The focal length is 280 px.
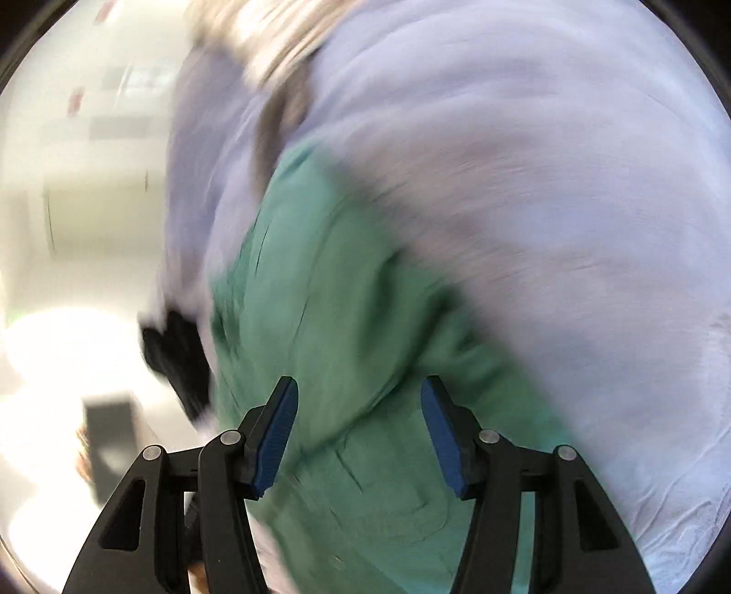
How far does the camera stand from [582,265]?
0.070 metres

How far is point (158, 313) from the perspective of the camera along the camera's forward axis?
0.693 metres

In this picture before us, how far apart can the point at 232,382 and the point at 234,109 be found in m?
0.453

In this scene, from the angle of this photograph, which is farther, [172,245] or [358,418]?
[172,245]

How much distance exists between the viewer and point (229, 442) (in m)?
0.075

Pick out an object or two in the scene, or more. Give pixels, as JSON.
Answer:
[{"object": "pale floor", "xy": [82, 219]}]

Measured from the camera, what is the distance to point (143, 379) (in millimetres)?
1408

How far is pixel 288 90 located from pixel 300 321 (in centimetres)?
25.0

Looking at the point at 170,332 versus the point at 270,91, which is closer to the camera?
the point at 270,91

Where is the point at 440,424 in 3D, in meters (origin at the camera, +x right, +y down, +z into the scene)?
(0.029, 0.041, 0.091)

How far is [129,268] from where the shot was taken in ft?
6.317

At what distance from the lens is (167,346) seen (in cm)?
59.0

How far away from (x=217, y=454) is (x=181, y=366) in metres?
0.655

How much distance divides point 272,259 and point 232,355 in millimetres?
213

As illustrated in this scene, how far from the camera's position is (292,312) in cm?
20.6

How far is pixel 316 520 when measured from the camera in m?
0.213

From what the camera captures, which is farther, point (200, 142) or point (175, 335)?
point (175, 335)

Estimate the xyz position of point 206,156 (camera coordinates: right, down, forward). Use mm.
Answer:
(-293, -292, 424)
